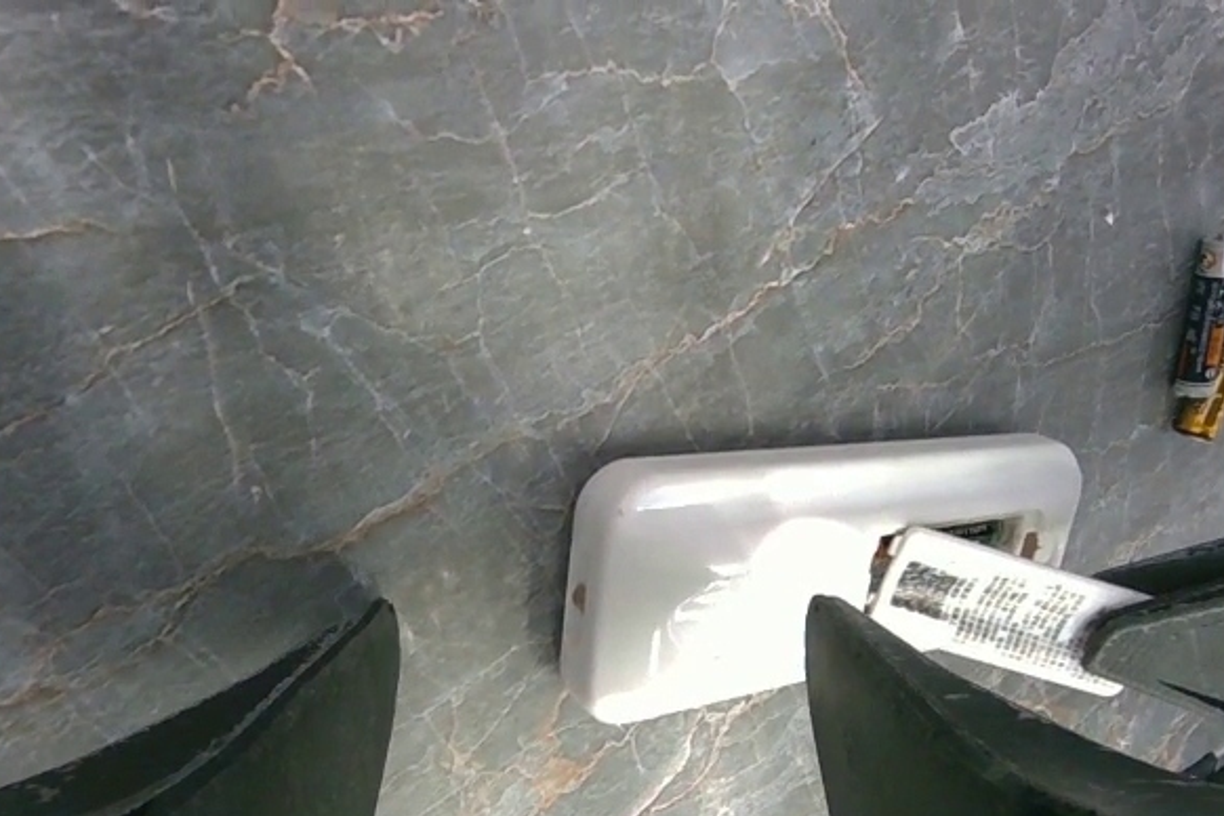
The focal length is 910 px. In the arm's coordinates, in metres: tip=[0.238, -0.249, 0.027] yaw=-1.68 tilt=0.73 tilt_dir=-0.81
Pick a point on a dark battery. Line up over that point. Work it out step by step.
Dark battery: at (1222, 251)
Going straight down, the gripper lands at: (568, 597)
Offset right in the image: about 0.193 m
Offset up in the image: about 0.051 m
Image right, in the arm's axes = (cos(yaw), sin(yaw)) = (cos(-1.68), sin(-1.68)) = (-0.109, -0.994)
Image up, in the arm's axes = (-sin(yaw), cos(yaw)) = (0.994, -0.109)
Move = offset right * image right + offset up * image up = 0.193 * (-0.109, -0.994) + 0.051 * (0.994, -0.109) = (0.030, -0.197) m
Goal = tip + move = (0.238, -0.249) + (0.030, -0.197) = (0.268, -0.446) m
Distance to move = sqrt(0.030^2 + (-0.197)^2) = 0.199 m
Lined up to begin with (within 0.02 m)? 0.199 >= 0.02, so no
